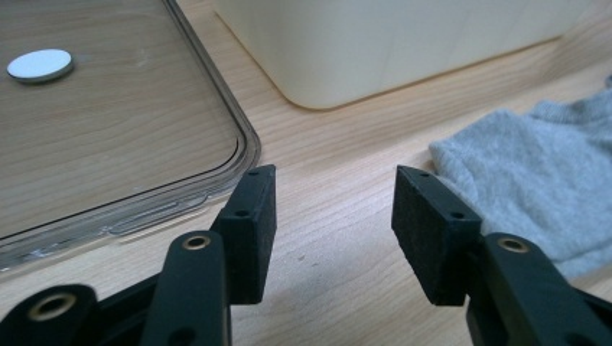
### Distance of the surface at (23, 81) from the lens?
It's roughly 20 centimetres from the lens.

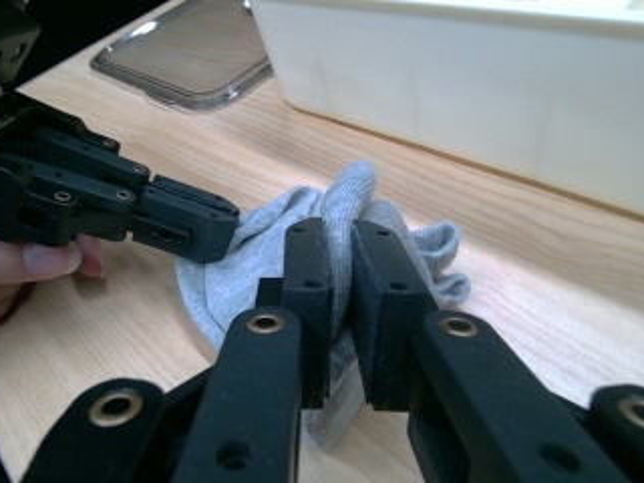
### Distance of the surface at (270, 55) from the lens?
It's roughly 25 centimetres from the lens.

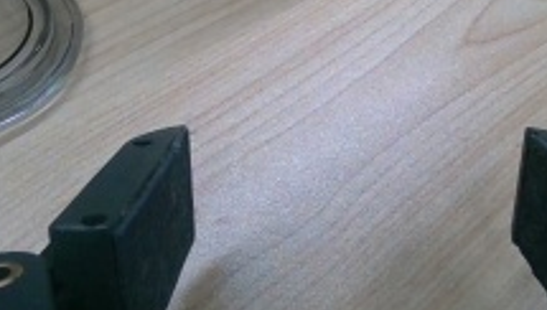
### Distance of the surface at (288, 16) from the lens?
It's roughly 15 centimetres from the lens.

